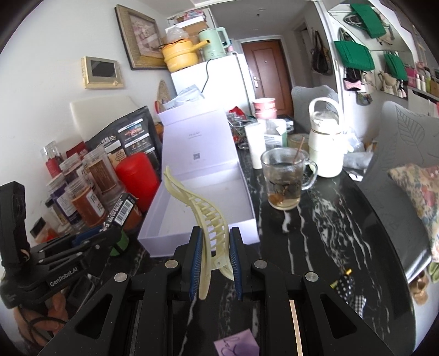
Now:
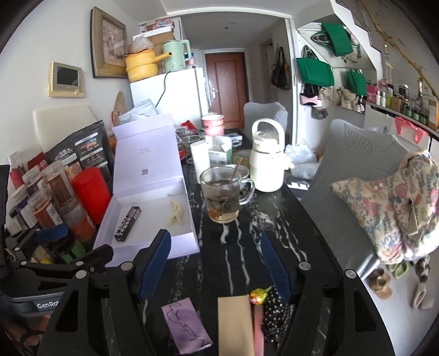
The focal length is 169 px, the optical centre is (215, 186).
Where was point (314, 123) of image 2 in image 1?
[359, 110]
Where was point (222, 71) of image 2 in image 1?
[261, 59]
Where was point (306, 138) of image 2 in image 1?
[352, 125]
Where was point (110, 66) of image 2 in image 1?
[147, 58]
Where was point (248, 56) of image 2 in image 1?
[285, 43]
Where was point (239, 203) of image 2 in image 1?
[301, 187]
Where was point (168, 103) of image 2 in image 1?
[212, 91]
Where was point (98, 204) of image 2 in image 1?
[145, 191]
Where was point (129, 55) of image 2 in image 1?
[166, 46]
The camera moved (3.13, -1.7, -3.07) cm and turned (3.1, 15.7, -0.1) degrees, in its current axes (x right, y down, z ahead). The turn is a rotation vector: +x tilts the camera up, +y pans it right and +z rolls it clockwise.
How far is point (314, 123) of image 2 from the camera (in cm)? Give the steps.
Match in image 1: (359, 110)
Lens distortion: too large to triangulate
Depth: about 176.6 cm
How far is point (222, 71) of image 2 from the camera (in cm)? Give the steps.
Match in image 1: (261, 59)
Lens distortion: too large to triangulate
Depth: about 321.3 cm
